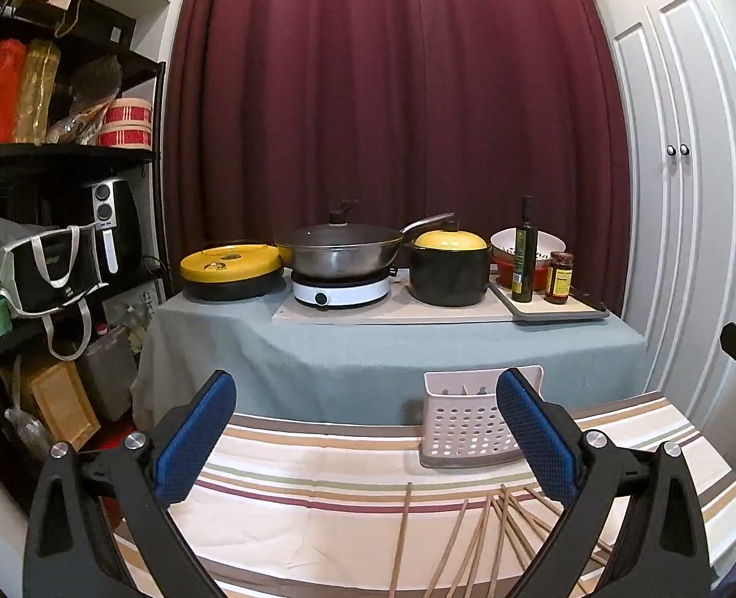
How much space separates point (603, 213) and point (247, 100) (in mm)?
1367

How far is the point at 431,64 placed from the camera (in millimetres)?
869

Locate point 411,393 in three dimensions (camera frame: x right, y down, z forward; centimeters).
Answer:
(9.3, 20.3, 65.5)

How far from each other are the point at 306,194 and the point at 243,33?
76.2 cm

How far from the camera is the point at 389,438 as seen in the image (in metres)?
0.52

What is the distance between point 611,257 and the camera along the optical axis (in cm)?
88.5

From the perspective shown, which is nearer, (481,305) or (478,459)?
(478,459)

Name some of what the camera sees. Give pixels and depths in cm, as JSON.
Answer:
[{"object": "yellow-lidded pan", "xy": [233, 268], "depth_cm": 73.4}, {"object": "black pot", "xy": [448, 271], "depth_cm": 75.2}, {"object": "grey-clothed table", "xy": [392, 352], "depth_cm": 66.4}, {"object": "white perforated utensil holder", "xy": [461, 427], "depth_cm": 41.5}, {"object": "striped tablecloth", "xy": [314, 486], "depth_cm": 41.4}, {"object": "hob", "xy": [343, 293], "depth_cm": 73.8}]

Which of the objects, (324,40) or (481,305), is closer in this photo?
(481,305)

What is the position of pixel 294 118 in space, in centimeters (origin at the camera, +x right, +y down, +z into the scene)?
(-26.5, -65.0, 98.8)

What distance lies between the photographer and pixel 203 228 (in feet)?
3.64

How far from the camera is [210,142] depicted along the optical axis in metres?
0.99

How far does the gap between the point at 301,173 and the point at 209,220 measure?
0.41 meters

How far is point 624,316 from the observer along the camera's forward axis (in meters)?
1.00

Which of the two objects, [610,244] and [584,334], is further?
[610,244]

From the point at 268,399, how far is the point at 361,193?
75.1cm

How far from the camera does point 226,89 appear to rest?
3.038ft

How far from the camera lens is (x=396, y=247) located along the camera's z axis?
78.5 cm
